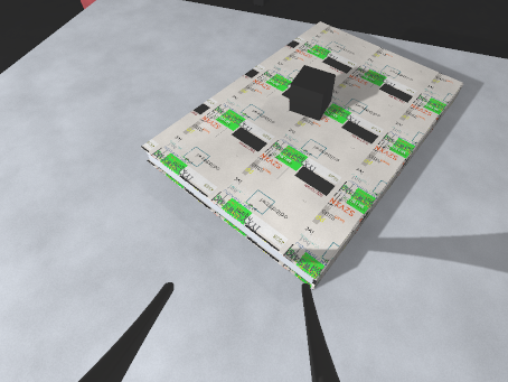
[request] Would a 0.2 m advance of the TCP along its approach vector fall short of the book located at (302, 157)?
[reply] Nope
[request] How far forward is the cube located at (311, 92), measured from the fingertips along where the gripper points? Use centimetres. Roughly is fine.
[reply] Roughly 12 cm
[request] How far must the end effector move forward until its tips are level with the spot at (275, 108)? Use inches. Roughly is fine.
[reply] Roughly 6 in
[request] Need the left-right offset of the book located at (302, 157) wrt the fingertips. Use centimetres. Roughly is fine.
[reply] Right: 4 cm
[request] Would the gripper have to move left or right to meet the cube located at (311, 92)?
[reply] Right
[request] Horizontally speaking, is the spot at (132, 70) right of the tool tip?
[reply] Nope
